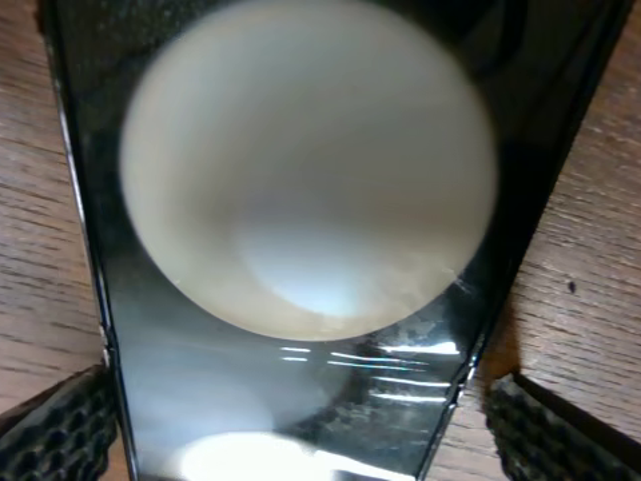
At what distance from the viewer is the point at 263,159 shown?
6.2 centimetres

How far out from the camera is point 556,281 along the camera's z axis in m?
0.083

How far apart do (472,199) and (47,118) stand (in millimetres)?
69

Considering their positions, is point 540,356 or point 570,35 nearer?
point 570,35

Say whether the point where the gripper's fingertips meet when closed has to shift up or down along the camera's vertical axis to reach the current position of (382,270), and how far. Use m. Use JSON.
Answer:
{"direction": "up", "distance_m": 0.029}

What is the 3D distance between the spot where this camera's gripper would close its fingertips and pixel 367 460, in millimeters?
26

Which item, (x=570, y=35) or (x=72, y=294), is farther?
(x=72, y=294)

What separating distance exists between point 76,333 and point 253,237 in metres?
0.052

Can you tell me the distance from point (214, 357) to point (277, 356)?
0.013m

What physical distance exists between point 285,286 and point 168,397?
0.042 m

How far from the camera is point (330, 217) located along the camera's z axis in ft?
0.220

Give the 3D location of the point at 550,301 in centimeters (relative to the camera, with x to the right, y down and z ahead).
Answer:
(4.5, 1.2, 8.5)

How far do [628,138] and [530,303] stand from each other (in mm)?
34

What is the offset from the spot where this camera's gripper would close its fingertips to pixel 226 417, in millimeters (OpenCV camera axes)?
(-19, 5, 0)

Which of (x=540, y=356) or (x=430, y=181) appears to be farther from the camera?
(x=540, y=356)

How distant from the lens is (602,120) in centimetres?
6.8

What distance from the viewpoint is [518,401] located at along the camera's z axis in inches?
3.55

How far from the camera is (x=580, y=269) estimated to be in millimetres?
82

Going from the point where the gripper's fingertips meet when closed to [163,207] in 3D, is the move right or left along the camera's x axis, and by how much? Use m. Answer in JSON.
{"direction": "left", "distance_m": 0.022}

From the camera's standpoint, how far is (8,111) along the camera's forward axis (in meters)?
0.069

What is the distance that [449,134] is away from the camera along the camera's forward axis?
0.204 ft

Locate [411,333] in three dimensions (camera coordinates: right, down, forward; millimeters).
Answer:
(18, 18, 83)

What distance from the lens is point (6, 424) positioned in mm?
66

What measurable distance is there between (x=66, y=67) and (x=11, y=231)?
0.037 metres

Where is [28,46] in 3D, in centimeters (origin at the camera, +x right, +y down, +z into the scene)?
(-4.4, -2.9, 6.4)
